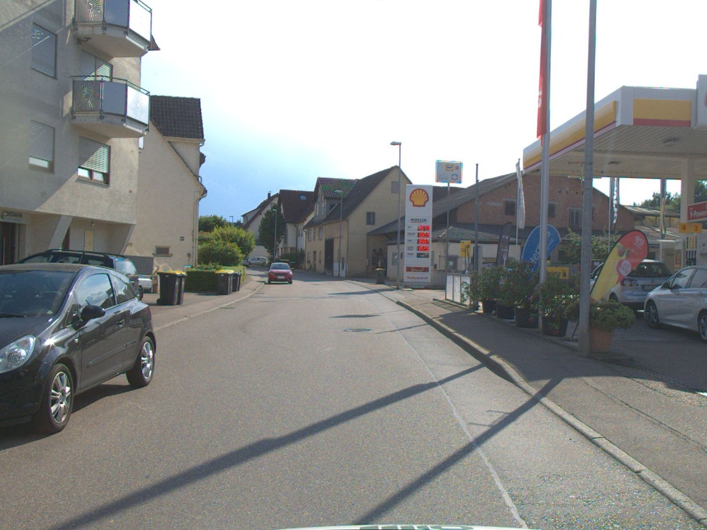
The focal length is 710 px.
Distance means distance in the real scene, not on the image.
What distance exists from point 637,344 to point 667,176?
1438cm

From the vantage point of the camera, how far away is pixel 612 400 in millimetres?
7801

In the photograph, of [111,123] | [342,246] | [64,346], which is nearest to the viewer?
[64,346]

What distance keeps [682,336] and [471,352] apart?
6.14 meters

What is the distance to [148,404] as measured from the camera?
7.96 metres

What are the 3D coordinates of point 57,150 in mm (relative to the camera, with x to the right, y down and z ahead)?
(-9278, -3426, 22676)

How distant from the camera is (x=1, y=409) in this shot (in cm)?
586

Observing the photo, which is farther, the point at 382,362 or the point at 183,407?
the point at 382,362

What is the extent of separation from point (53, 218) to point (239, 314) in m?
7.07

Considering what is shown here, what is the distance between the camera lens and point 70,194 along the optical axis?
23.4m

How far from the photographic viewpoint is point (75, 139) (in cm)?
2363

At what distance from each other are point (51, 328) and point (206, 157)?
40.4 meters

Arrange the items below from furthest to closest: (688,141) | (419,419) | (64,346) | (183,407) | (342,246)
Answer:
(342,246)
(688,141)
(183,407)
(419,419)
(64,346)

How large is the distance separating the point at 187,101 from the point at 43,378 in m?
36.8

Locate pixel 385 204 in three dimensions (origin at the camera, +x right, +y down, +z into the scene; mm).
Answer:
(3212, -5920, 72720)

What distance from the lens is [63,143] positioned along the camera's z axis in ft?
75.5

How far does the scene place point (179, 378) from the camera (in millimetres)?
9780

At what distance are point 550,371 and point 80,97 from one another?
19186 mm

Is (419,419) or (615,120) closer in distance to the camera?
(419,419)

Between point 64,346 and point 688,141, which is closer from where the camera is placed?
point 64,346

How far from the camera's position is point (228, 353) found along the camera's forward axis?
40.4ft

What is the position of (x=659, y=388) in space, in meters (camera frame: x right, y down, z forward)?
(3.68, 1.42, 8.48)

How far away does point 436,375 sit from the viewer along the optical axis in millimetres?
9944
